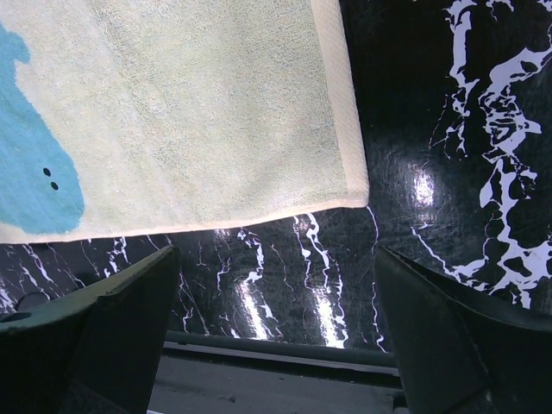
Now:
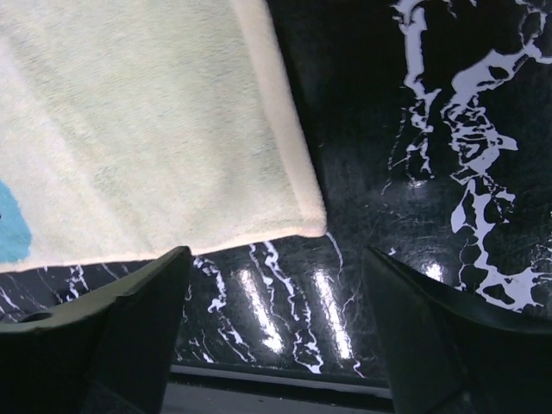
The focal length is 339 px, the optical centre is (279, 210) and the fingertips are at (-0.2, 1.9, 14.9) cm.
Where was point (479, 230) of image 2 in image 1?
[504, 206]
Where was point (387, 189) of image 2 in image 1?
[426, 166]
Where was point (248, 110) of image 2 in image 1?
[312, 92]
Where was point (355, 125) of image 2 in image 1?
[403, 108]
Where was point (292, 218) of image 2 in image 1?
[338, 191]
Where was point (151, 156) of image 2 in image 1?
[216, 131]
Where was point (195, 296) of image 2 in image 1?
[233, 268]
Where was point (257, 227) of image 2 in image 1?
[304, 199]
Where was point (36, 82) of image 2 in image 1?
[123, 62]
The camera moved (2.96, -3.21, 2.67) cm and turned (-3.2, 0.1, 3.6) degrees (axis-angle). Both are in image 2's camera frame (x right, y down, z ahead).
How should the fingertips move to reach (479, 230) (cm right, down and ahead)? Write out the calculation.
In image 1: (504, 206)
Lens distortion: small
With the camera's turn undone = (504, 206) rotated by (3.2, -0.1, -3.6) degrees = (503, 173)
Disparity in y = 173 - 230 = -57 px
Pixels from centre = 173 - 210 = -37 px
Depth = (focal length · move down - pixels from centre · move ahead) / disparity = (339 · (-3.21) - (-37) · 2.67) / (-57) = (-1088.19 - (-98.79)) / (-57) = -989.4 / (-57) = 17.4 cm
Right of the camera = (x - centre x) · depth / focal length = (479 - 279) · 17.4 / 339 = 10.3 cm
Down from the camera = (y - centre y) · depth / focal length = (230 - 210) · 17.4 / 339 = 1.0 cm
From the fingertips = (right, down, depth) - fingertips = (10.3, 1.0, 17.4) - (-0.2, 1.9, 14.9) = (10.5, -0.9, 2.5) cm
Between the fingers? no
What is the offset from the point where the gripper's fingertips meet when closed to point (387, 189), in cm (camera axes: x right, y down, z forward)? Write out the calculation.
In image 1: (426, 166)
Lens distortion: small
With the camera's turn undone = (426, 166) rotated by (3.2, -0.1, -3.6) degrees = (423, 137)
Disparity in y = 137 - 189 = -52 px
Pixels from centre = 137 - 210 = -73 px
Depth = (focal length · move down - pixels from centre · move ahead) / disparity = (339 · (-3.21) - (-73) · 2.67) / (-52) = (-1088.19 - (-194.91)) / (-52) = -893.28 / (-52) = 17.2 cm
Right of the camera = (x - centre x) · depth / focal length = (387 - 279) · 17.2 / 339 = 5.5 cm
Down from the camera = (y - centre y) · depth / focal length = (189 - 210) · 17.2 / 339 = -1.1 cm
From the fingertips = (right, down, depth) - fingertips = (5.5, -1.1, 17.2) - (-0.2, 1.9, 14.9) = (5.7, -3.0, 2.3) cm
Between the fingers? no
